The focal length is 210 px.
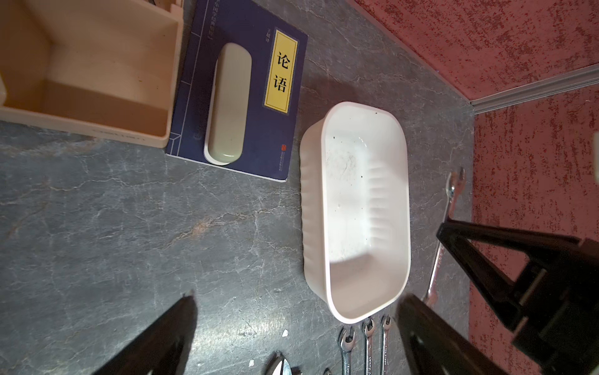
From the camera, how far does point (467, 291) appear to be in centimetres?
58.3

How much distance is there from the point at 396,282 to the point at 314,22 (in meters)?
0.381

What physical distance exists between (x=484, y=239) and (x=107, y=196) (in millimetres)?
319

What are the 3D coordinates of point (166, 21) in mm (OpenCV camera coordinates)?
(-80, -95, 129)

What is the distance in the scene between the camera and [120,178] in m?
0.186

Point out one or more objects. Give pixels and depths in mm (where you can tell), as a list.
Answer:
- box (356, 211): 347 mm
- pale green stapler (227, 103): 190 mm
- wrench (452, 191)

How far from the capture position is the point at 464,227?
0.187 meters

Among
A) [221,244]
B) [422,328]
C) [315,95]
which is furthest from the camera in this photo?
[315,95]

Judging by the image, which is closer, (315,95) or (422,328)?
(422,328)

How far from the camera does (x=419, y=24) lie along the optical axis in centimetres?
42.1

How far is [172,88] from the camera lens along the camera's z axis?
14.7cm

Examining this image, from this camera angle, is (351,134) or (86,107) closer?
(86,107)

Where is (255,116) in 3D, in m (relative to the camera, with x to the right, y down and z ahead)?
(-0.048, -0.076, 0.246)

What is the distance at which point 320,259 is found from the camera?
0.242 meters

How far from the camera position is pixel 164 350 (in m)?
0.074

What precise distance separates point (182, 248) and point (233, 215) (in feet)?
0.193

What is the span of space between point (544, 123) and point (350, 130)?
0.616 meters

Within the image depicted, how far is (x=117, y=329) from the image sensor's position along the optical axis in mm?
183
